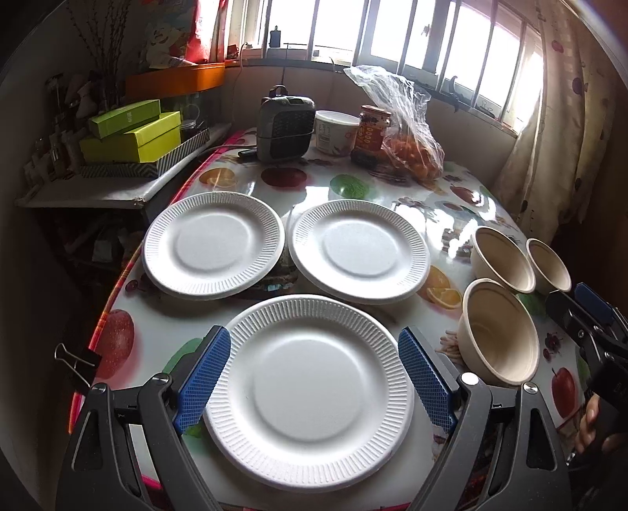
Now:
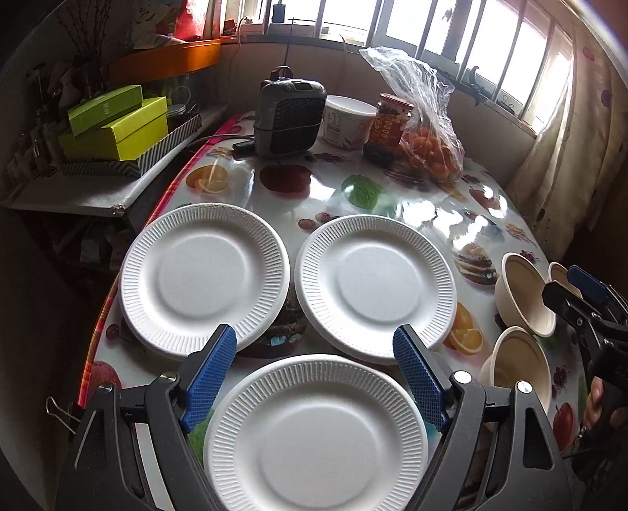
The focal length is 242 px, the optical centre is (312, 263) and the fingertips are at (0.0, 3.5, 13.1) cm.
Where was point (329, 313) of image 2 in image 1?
[318, 267]
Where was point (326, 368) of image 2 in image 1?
[313, 305]
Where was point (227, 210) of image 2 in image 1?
[235, 196]
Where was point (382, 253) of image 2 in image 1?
[363, 227]
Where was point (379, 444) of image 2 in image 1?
[365, 378]
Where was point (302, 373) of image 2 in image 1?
[292, 308]
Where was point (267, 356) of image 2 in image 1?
[263, 298]
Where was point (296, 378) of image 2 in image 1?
[287, 312]
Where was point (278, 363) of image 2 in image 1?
[272, 299]
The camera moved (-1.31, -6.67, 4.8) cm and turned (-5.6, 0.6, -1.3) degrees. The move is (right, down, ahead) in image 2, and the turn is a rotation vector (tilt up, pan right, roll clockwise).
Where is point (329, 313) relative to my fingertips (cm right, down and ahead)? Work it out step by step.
Same point in image 1: (318, 267)
Lens distortion: small
With the camera's turn undone = (318, 267) rotated by (5.6, -0.6, 1.3) degrees = (316, 243)
Parallax in y = 243 - 313 = -70 px
Pixels from centre = 243 - 263 = -20 px
Depth = (focal length × move down - pixels from centre × move ahead) / parallax = (242 × (-6.67) - (-20) × 4.8) / (-70) = (-1614.14 - (-96)) / (-70) = -1518.14 / (-70) = 21.7 cm
Right of the camera = (x - centre x) × depth / focal length = (329 - 312) × 21.7 / 242 = 1.5 cm
Down from the camera = (y - centre y) × depth / focal length = (313 - 263) × 21.7 / 242 = 4.5 cm
From the fingertips = (right, down, depth) - fingertips = (1.5, 4.5, 21.7) - (0.0, 3.5, 13.1) = (1.5, 1.0, 8.6) cm
Between the fingers? no
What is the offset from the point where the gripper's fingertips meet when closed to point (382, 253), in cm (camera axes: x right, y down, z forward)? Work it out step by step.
Same point in image 1: (363, 227)
Lens distortion: small
With the camera's turn undone = (363, 227) rotated by (5.6, -0.6, 1.3) degrees = (362, 204)
Parallax in y = 204 - 253 = -49 px
Pixels from centre = 204 - 263 = -59 px
Depth = (focal length × move down - pixels from centre × move ahead) / parallax = (242 × (-6.67) - (-59) × 4.8) / (-49) = (-1614.14 - (-283.2)) / (-49) = -1330.94 / (-49) = 27.2 cm
Right of the camera ≈ 8.1 cm
Down from the camera ≈ -1.2 cm
From the fingertips = (right, down, depth) - fingertips = (8.1, -1.2, 27.2) - (0.0, 3.5, 13.1) = (8.1, -4.7, 14.1) cm
Between the fingers? no
